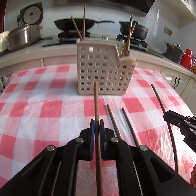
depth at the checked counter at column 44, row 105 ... 22cm
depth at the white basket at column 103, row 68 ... 21cm
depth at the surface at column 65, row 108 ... 22cm
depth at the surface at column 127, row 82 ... 25cm
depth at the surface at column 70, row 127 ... 18cm
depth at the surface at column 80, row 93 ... 26cm
